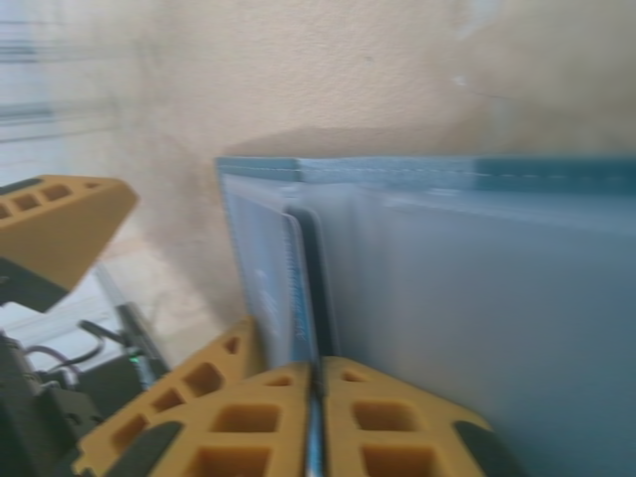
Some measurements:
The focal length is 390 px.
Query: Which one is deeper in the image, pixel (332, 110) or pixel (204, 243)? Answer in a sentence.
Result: My answer is pixel (204, 243).
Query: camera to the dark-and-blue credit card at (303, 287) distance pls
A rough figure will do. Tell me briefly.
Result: 9cm or so.
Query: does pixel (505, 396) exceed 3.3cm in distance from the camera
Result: yep
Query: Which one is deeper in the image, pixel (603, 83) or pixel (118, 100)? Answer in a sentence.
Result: It would be pixel (118, 100).
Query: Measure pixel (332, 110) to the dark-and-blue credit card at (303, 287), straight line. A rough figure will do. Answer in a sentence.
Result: I'd say 4cm.
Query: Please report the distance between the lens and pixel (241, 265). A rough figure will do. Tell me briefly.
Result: Estimated at 14cm.
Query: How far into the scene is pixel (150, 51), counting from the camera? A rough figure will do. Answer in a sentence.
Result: Its depth is about 17cm.
